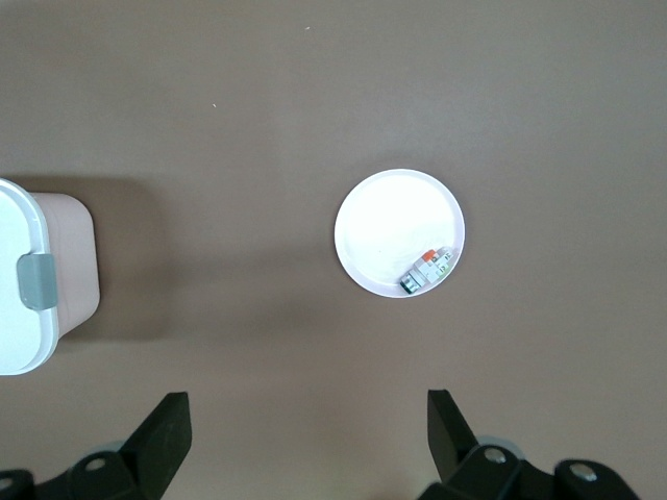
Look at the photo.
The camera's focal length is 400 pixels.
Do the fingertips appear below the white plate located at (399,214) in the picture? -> Yes.
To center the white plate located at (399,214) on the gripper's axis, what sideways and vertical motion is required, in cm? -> 10.6cm right, then 6.5cm up.
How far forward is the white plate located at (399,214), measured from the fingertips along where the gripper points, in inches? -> 16.8in.
